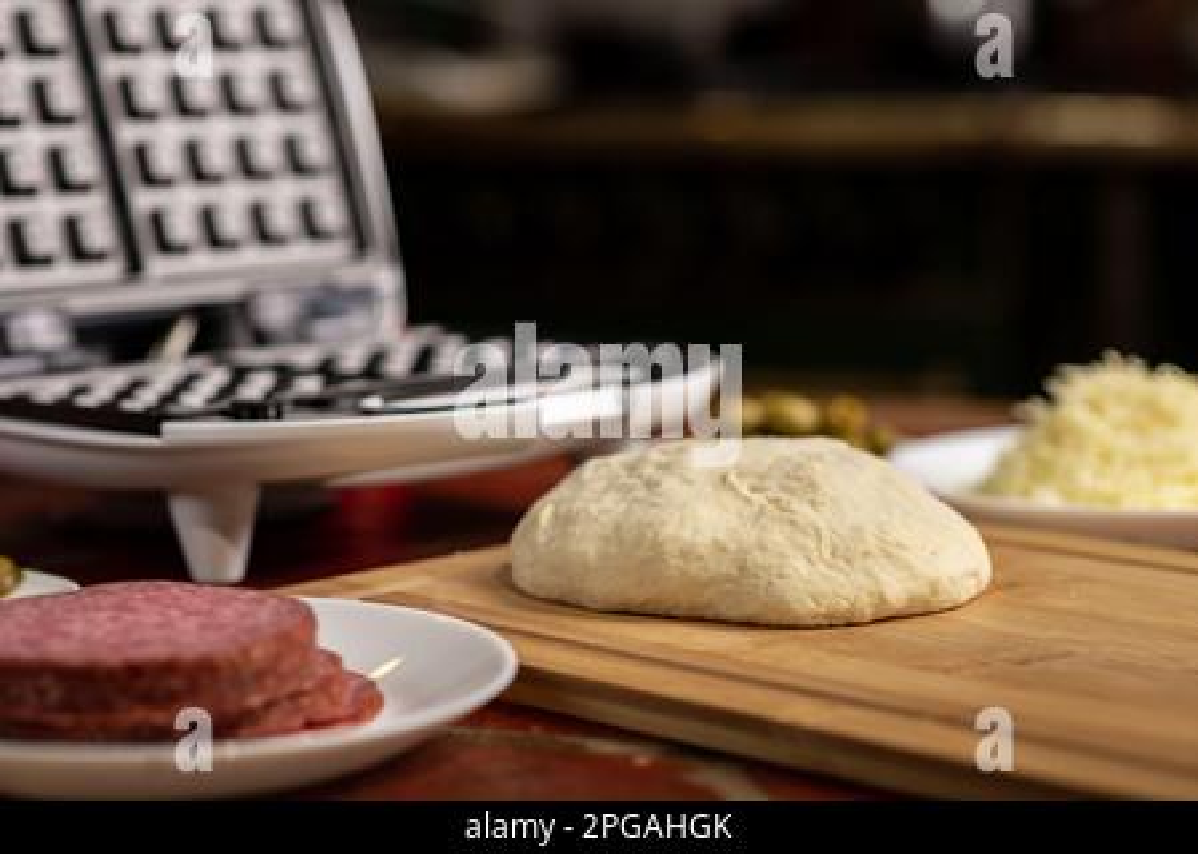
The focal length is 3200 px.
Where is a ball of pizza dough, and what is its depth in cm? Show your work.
Pixel: (748, 535)
Endpoints: (513, 535), (983, 545)
Apparent span = sqrt((983 - 513)^2 + (545 - 535)^2) = 470 px
Physical span ≈ 15.0 cm
Distance from the camera = focal length * physical span / apparent span = 3200 * 15.0 / 470 = 102.1 cm
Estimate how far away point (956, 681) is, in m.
0.93
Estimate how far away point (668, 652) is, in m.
0.96
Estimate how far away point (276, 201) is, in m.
1.34
